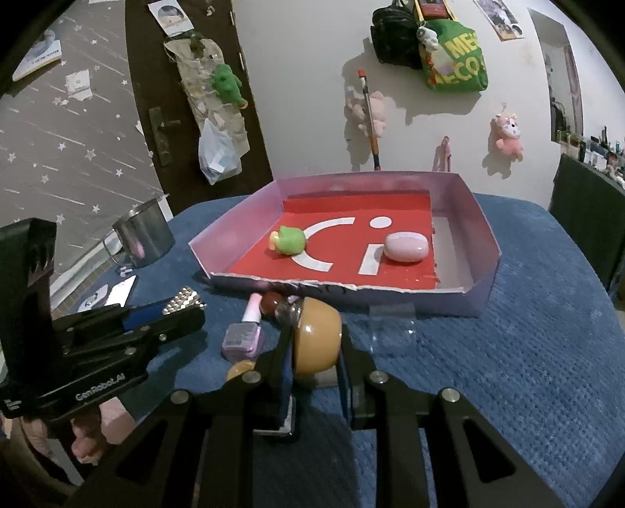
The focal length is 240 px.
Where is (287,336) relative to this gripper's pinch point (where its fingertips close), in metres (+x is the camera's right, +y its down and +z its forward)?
(-0.013, -0.007, -0.025)

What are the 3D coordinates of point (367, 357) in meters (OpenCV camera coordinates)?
(0.022, 0.035, 0.093)

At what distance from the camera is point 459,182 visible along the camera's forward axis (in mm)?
274

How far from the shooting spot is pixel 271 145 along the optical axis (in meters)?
1.343

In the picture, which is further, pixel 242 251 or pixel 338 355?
pixel 242 251

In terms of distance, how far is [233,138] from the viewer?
1.038m

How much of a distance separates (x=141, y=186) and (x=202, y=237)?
0.612 metres

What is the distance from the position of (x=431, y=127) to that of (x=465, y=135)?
187 millimetres

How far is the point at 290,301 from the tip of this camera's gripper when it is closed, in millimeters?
83

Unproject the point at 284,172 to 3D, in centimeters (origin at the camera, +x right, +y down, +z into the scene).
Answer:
(-18.5, -63.3, 144.4)

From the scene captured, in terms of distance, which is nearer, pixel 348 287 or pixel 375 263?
pixel 348 287

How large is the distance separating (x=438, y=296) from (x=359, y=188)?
251mm

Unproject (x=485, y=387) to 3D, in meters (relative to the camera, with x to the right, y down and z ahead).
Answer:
(0.126, 0.085, 0.126)

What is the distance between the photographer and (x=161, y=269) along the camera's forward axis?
38.0cm

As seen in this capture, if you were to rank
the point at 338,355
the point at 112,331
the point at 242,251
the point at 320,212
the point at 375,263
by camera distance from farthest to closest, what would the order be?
the point at 320,212 → the point at 242,251 → the point at 375,263 → the point at 112,331 → the point at 338,355

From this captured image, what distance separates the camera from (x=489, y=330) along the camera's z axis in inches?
6.39

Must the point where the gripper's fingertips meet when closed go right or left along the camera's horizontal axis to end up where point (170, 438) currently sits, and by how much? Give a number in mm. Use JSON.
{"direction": "left", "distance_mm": 41}

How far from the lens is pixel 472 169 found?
997 mm

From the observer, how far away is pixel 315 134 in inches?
47.85

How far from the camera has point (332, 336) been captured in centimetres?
9.8

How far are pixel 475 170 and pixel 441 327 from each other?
1266 mm

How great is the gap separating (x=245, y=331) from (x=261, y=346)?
2.0 centimetres

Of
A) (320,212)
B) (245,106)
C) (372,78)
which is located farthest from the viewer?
(245,106)

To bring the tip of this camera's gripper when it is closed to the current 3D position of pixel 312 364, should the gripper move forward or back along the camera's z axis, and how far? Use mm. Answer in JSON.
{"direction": "back", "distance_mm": 33}

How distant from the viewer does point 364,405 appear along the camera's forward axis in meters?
0.070

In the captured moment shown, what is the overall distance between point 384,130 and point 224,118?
81.9cm
